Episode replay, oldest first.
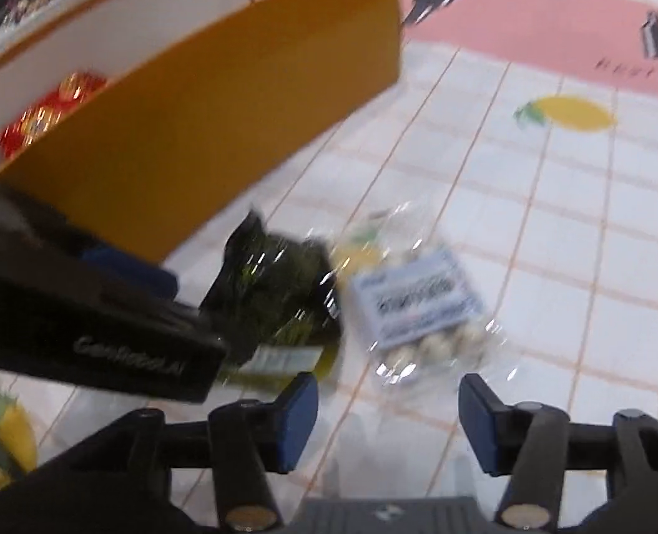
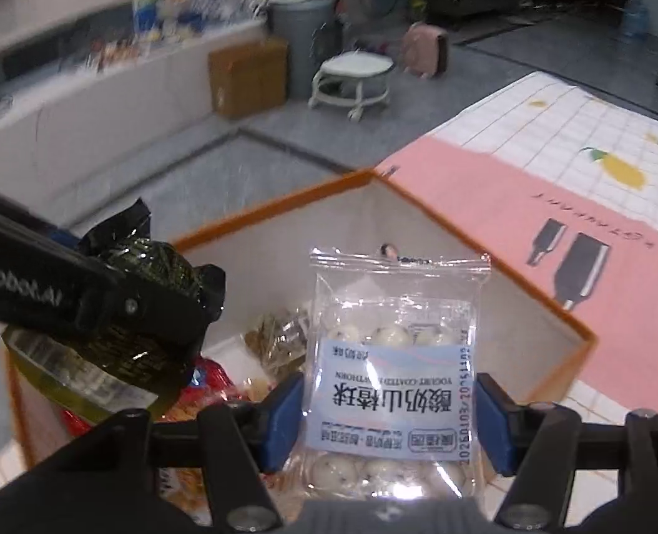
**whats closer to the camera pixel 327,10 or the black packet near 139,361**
Measured from the camera, the closer of pixel 327,10 and the black packet near 139,361 is the black packet near 139,361.

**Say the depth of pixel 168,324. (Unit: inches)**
The image puts pixel 168,324 at a depth of 6.5 inches.

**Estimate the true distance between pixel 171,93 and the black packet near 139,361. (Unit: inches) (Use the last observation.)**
The 3D distance between pixel 171,93 and the black packet near 139,361 comes to 60.1 inches.

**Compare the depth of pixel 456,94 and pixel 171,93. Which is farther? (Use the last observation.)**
In terms of distance to the camera, between pixel 456,94 and pixel 171,93 the larger belongs to pixel 456,94.

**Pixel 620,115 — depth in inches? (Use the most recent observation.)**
Pixel 620,115 is at a depth of 29.7 inches.

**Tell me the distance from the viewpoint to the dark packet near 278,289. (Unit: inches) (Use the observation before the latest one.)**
In camera coordinates, the dark packet near 278,289 has a depth of 8.3 inches.

